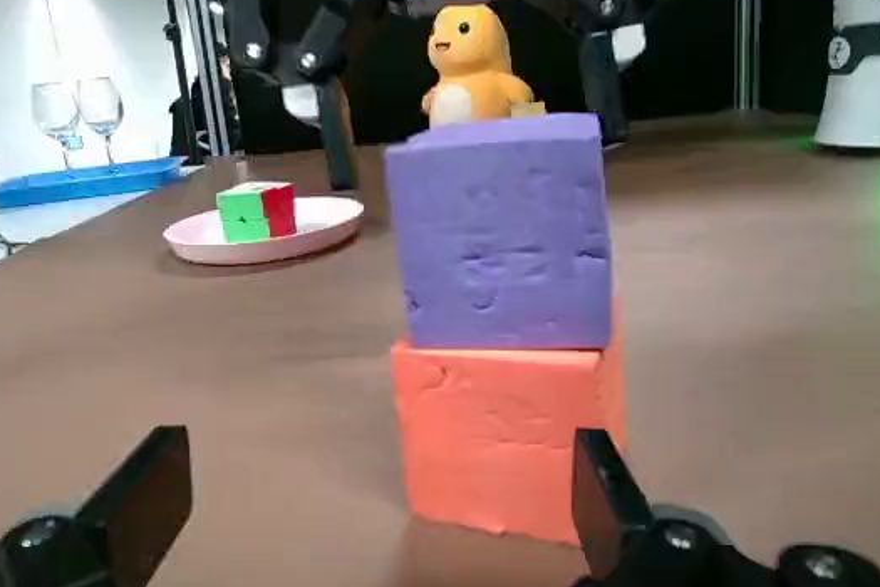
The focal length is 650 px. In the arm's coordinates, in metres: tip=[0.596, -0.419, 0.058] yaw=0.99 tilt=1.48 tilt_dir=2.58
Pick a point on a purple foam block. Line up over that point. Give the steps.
Purple foam block: pixel (502, 233)
Spot straight below the gripper: below the image
Gap right in the image: about 0.036 m
Gap up in the image: about 0.040 m
Image right, in the arm's axes = (cos(yaw), sin(yaw)) = (cos(0.99), sin(0.99)) = (0.549, 0.836)
Image up, in the arm's axes = (-sin(yaw), cos(yaw)) = (-0.836, 0.549)
Move = gap right * image right + gap up * image up = 0.036 * (0.549, 0.836) + 0.040 * (-0.836, 0.549) = (-0.014, 0.052) m
Goal = tip + move = (0.596, -0.419) + (-0.014, 0.052) = (0.582, -0.367) m
Distance to move = sqrt((-0.014)^2 + 0.052^2) = 0.054 m
Lined up already (within 0.02 m)? 0.054 >= 0.02, so no
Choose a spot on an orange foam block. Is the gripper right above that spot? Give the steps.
Orange foam block: pixel (502, 435)
Spot straight below the gripper: below the image
Gap right in the image: about 0.030 m
Gap up in the image: about 0.036 m
Image right, in the arm's axes = (cos(yaw), sin(yaw)) = (cos(0.99), sin(0.99)) = (0.549, 0.836)
Image up, in the arm's axes = (-sin(yaw), cos(yaw)) = (-0.836, 0.549)
Move = gap right * image right + gap up * image up = 0.030 * (0.549, 0.836) + 0.036 * (-0.836, 0.549) = (-0.014, 0.045) m
Goal = tip + move = (0.596, -0.419) + (-0.014, 0.045) = (0.582, -0.374) m
Distance to move = sqrt((-0.014)^2 + 0.045^2) = 0.047 m
Lined up (within 0.02 m)? 0.047 >= 0.02, so no
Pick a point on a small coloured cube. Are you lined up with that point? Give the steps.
Small coloured cube: pixel (255, 210)
Spot straight below the gripper: below the image
Gap right in the image: about -0.144 m
Gap up in the image: about 0.408 m
Image right, in the arm's axes = (cos(yaw), sin(yaw)) = (cos(0.99), sin(0.99)) = (0.549, 0.836)
Image up, in the arm's axes = (-sin(yaw), cos(yaw)) = (-0.836, 0.549)
Move = gap right * image right + gap up * image up = -0.144 * (0.549, 0.836) + 0.408 * (-0.836, 0.549) = (-0.420, 0.104) m
Goal = tip + move = (0.596, -0.419) + (-0.420, 0.104) = (0.176, -0.315) m
Distance to move = sqrt((-0.420)^2 + 0.104^2) = 0.433 m
Lined up (within 0.02 m)? 0.433 >= 0.02, so no
